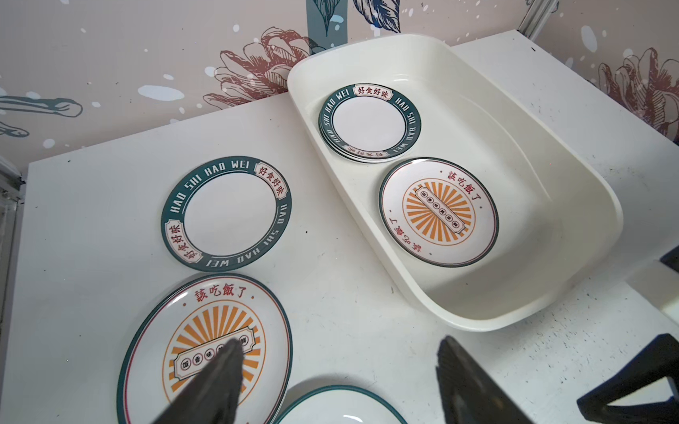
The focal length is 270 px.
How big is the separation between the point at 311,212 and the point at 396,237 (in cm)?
13.3

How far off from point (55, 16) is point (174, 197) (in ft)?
0.835

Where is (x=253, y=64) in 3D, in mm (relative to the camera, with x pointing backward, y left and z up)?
(-491, 161, 261)

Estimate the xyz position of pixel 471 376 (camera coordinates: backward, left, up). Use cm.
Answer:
(-7.7, -3.6, -4.2)

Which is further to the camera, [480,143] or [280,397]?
[480,143]

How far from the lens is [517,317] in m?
0.271

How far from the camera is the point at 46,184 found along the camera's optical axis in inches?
16.17

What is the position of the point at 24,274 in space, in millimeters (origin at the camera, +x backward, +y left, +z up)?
(-349, 406, -74)

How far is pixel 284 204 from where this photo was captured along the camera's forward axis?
403mm

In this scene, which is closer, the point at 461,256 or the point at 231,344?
the point at 231,344

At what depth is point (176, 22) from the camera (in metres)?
0.391

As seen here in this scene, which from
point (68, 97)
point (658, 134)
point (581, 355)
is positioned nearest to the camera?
point (581, 355)

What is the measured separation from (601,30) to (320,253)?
0.822m

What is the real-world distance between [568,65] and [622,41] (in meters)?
0.115

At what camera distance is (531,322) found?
0.356 metres

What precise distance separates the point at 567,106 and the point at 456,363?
715 millimetres

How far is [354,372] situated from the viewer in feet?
1.054

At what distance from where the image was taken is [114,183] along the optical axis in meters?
0.418

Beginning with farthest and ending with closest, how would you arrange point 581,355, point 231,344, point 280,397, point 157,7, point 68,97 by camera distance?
1. point 68,97
2. point 157,7
3. point 581,355
4. point 280,397
5. point 231,344

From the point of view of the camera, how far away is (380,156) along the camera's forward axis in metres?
0.434

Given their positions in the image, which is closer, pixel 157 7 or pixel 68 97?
pixel 157 7

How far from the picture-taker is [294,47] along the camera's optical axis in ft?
1.646

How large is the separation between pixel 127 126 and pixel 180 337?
36.9cm
